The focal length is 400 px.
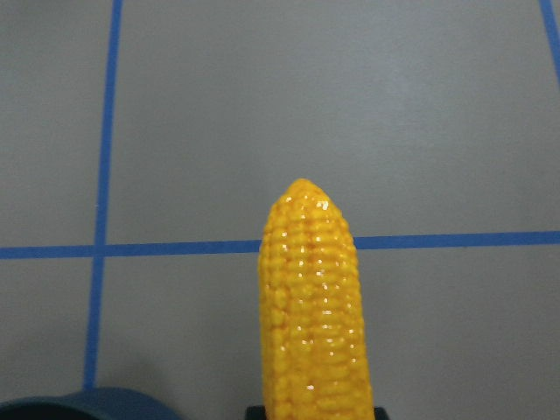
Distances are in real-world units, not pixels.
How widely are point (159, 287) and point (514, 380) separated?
0.895 ft

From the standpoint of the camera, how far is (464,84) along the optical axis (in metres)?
0.345

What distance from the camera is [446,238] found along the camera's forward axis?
0.314 m

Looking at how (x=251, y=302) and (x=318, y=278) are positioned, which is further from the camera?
(x=251, y=302)

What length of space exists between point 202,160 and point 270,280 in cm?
20.9

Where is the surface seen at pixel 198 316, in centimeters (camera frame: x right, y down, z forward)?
(-6.4, 8.5, 31.7)

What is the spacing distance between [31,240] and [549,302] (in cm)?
41.5

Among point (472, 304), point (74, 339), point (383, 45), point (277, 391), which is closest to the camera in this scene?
point (277, 391)

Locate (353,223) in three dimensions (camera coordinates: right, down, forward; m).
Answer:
(0.058, 0.012, 0.323)

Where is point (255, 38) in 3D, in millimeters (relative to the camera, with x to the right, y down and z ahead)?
(-23, -158, 376)

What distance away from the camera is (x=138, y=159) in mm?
355

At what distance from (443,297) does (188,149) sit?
240 millimetres

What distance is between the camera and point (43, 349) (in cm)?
32.1

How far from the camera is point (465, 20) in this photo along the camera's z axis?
362mm

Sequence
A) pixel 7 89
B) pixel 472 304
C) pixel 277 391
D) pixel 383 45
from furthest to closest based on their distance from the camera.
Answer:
pixel 7 89 → pixel 383 45 → pixel 472 304 → pixel 277 391

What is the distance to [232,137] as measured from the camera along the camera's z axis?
1.155ft

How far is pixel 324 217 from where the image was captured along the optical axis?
0.168 m

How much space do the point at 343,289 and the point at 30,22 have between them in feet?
1.411

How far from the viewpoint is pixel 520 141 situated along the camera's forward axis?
328 millimetres

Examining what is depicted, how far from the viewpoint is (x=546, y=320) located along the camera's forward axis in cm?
29.2

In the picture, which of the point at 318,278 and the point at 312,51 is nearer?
the point at 318,278

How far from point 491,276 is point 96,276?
31.1 cm

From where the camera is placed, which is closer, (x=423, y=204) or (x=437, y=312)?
(x=437, y=312)
